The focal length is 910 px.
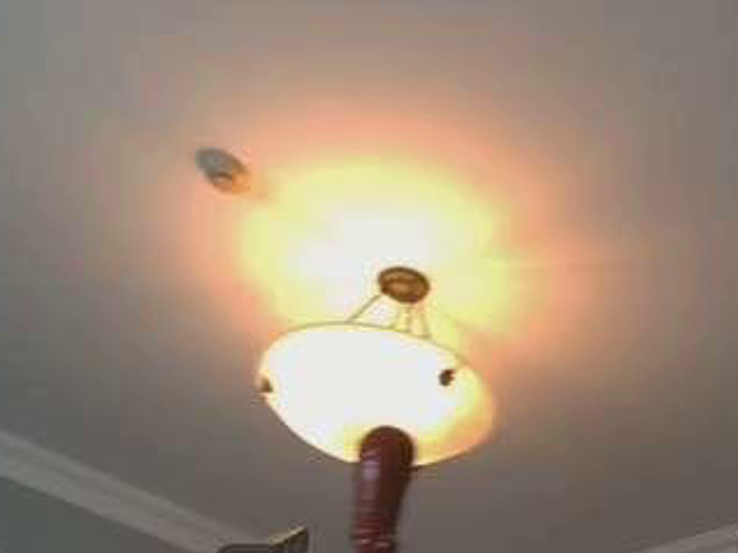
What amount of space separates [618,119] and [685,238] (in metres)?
0.388

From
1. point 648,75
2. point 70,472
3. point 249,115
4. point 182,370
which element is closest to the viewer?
point 648,75

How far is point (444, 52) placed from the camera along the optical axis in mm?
1829

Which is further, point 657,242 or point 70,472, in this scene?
point 70,472

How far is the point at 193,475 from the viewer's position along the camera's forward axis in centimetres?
354.7

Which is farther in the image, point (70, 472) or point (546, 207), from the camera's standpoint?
point (70, 472)

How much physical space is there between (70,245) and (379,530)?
1.663 meters

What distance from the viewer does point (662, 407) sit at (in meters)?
2.598

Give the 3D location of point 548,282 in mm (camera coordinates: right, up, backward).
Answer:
(459, -15, -2281)

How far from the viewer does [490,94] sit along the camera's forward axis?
6.165 ft

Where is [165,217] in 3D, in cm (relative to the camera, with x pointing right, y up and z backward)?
(-50.5, 14.6, -239.8)

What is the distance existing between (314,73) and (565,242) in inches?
27.89

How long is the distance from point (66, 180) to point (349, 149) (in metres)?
0.754

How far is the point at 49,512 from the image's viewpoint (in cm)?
375.0

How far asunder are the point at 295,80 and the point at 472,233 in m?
0.556

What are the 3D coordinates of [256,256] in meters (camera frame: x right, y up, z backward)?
(-0.287, 0.049, -2.449)

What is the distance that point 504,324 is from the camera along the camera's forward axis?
2.454 meters

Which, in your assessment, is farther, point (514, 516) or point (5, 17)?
point (514, 516)

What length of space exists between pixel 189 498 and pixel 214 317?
4.347ft

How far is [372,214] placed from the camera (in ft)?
7.330

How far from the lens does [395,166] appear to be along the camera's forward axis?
2094 mm

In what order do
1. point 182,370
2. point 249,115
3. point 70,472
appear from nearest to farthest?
point 249,115 → point 182,370 → point 70,472

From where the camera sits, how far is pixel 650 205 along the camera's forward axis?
201.3 centimetres
